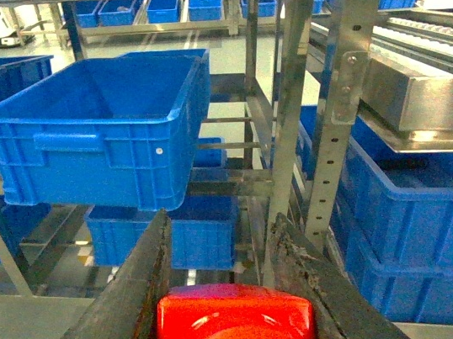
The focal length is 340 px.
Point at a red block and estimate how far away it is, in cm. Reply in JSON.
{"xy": [234, 314], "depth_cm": 6.7}
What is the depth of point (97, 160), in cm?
51.9
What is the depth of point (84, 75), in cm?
87.9
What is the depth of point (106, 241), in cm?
97.4
